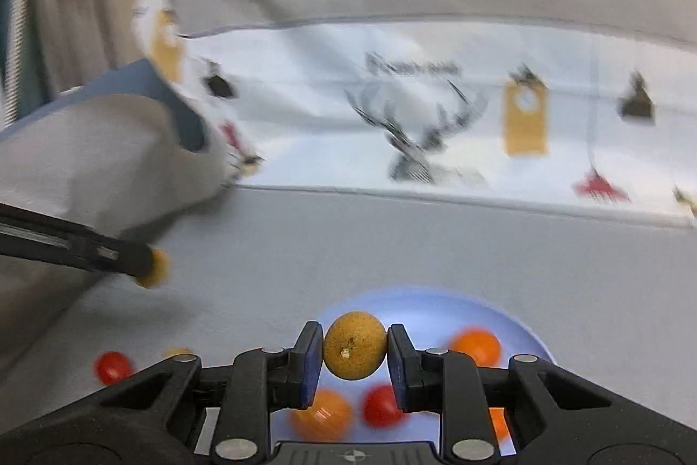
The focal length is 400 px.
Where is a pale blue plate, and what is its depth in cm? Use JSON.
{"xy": [414, 308], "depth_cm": 30.9}
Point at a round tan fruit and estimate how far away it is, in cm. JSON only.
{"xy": [354, 344], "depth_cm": 12.5}
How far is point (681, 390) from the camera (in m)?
0.221
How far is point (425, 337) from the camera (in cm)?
29.9
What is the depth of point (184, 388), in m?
0.075
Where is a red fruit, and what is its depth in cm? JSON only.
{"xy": [384, 405], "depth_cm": 23.7}
